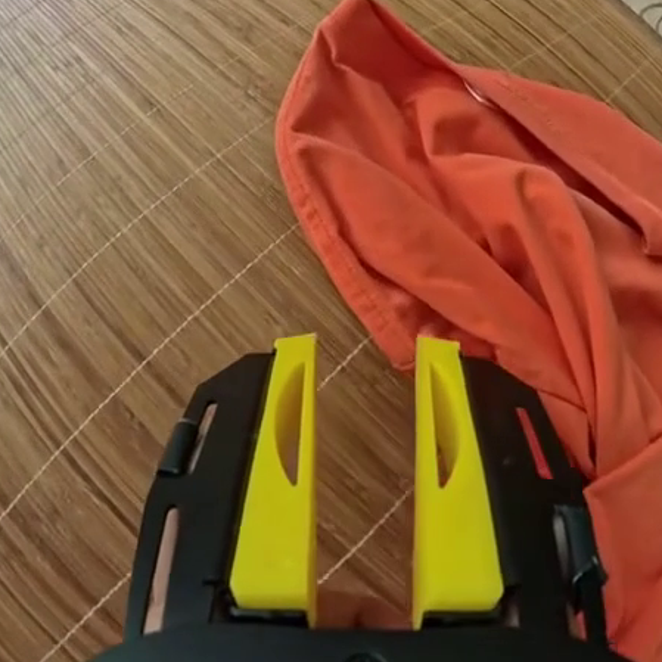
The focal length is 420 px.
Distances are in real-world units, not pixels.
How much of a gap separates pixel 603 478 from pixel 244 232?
0.229 metres

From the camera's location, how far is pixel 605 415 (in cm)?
17.8

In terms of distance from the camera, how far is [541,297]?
0.647 feet

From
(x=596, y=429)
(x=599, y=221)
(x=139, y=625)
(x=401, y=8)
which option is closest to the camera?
(x=139, y=625)

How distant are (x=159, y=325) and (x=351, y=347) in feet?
0.325

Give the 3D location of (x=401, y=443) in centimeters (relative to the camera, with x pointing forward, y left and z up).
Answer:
(20.3, -3.6, -5.6)

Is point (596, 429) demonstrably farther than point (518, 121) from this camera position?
No

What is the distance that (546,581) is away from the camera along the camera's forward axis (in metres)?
0.057

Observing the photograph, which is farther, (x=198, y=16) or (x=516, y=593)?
(x=198, y=16)

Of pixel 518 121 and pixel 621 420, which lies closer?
pixel 621 420

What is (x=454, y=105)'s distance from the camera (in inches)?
9.14

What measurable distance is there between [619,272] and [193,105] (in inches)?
10.92

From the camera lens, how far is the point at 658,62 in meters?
0.304

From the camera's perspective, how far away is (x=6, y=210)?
20.4 centimetres

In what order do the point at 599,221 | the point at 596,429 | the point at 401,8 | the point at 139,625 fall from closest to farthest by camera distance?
the point at 139,625 → the point at 596,429 → the point at 599,221 → the point at 401,8

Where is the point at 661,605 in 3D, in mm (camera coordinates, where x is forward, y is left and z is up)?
(159, -191, -159)

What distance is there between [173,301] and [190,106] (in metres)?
0.124

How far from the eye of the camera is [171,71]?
232mm

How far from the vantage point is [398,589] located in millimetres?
187

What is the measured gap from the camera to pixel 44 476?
183 millimetres

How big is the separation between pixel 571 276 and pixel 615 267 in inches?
2.15

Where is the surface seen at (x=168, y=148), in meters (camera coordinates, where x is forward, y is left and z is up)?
(0.222, 0.096, 0.107)

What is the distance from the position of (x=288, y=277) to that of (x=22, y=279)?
15.3 cm
